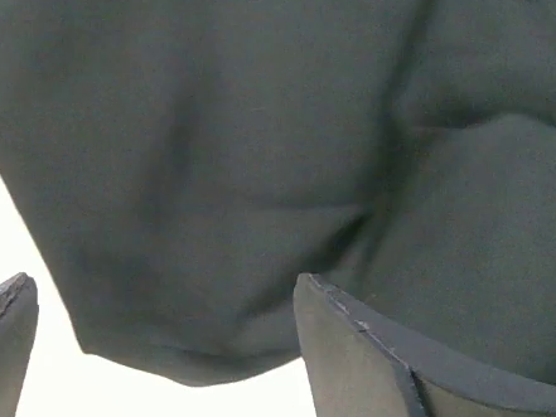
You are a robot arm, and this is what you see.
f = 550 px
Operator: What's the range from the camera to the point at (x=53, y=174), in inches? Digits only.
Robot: 10.5
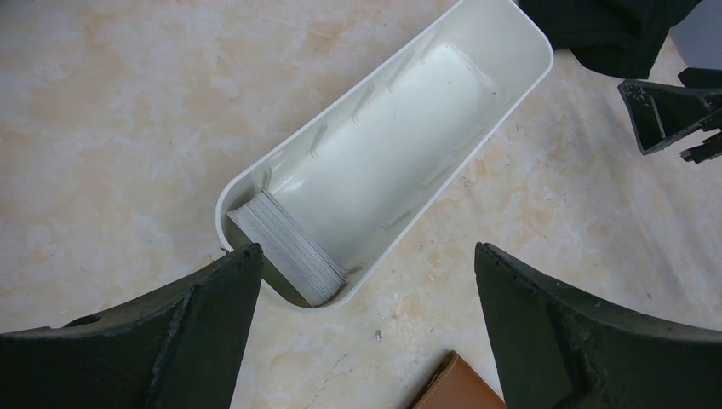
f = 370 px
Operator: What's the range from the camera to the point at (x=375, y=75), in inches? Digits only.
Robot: 10.9
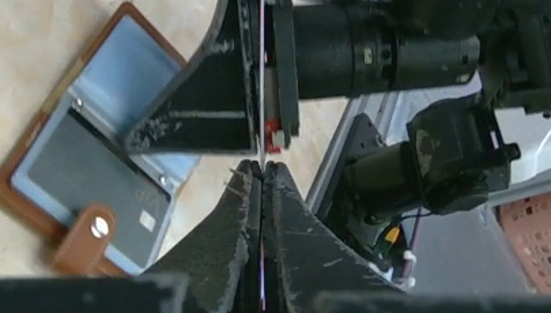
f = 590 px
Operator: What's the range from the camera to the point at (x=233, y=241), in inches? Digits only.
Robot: 3.7
